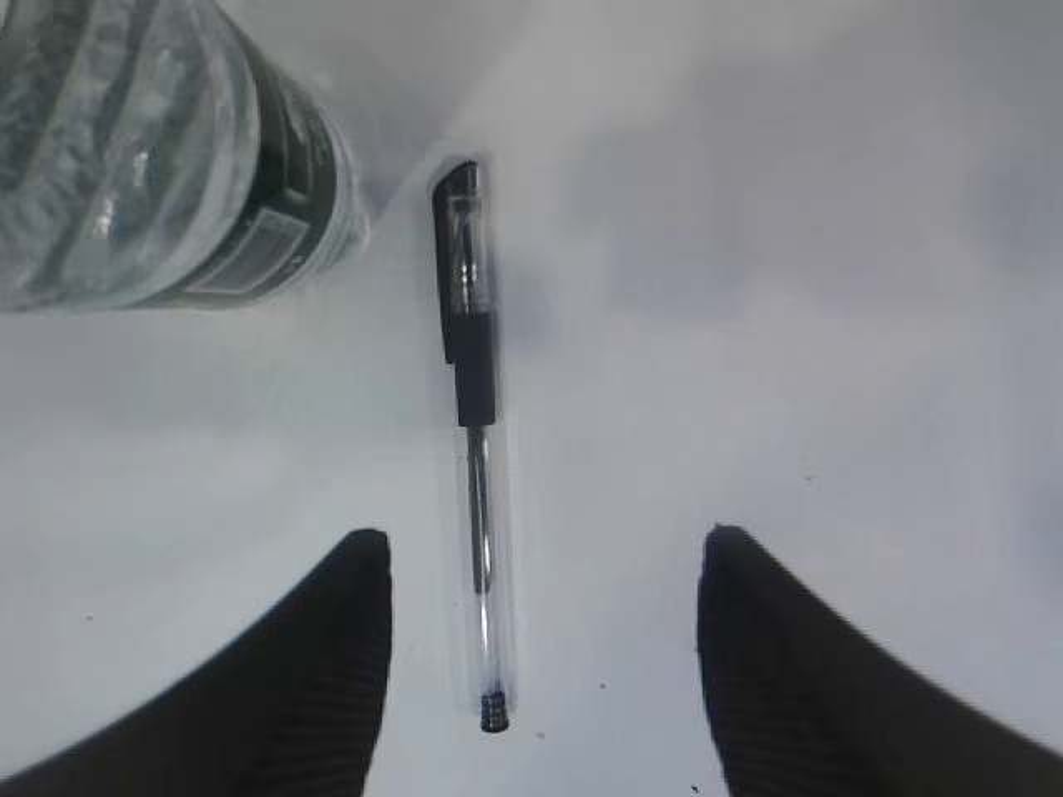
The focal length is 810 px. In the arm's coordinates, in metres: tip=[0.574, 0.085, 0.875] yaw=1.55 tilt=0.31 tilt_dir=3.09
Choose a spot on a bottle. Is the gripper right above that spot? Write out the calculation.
Bottle: at (175, 175)
Spot straight below the gripper: (537, 465)
Gap right in the image ≈ -0.051 m
Gap up in the image ≈ 0.059 m
Image right, in the arm's axes = (cos(yaw), sin(yaw)) = (cos(1.55), sin(1.55)) = (0.021, 1.000)
Image up, in the arm's axes = (-sin(yaw), cos(yaw)) = (-1.000, 0.021)
Move = gap right · image right + gap up · image up = -0.051 · (0.021, 1.000) + 0.059 · (-1.000, 0.021) = (-0.060, -0.050) m
Target = tip + move = (0.574, 0.085) + (-0.060, -0.050) = (0.514, 0.035) m
Distance to move = √((-0.060)² + (-0.050)²) = 0.078 m
Lined up (within 0.02 m)? 0.078 ≥ 0.02, so no
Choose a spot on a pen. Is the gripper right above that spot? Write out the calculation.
Pen: at (462, 269)
Spot straight below the gripper: (537, 465)
Gap right in the image ≈ -0.020 m
Gap up in the image ≈ 0.053 m
Image right, in the arm's axes = (cos(yaw), sin(yaw)) = (cos(1.55), sin(1.55)) = (0.021, 1.000)
Image up, in the arm's axes = (-sin(yaw), cos(yaw)) = (-1.000, 0.021)
Move = gap right · image right + gap up · image up = -0.020 · (0.021, 1.000) + 0.053 · (-1.000, 0.021) = (-0.053, -0.019) m
Target = tip + move = (0.574, 0.085) + (-0.053, -0.019) = (0.521, 0.066) m
Distance to move = √((-0.053)² + (-0.019)²) = 0.056 m
Lined up (within 0.02 m)? 0.056 ≥ 0.02, so no
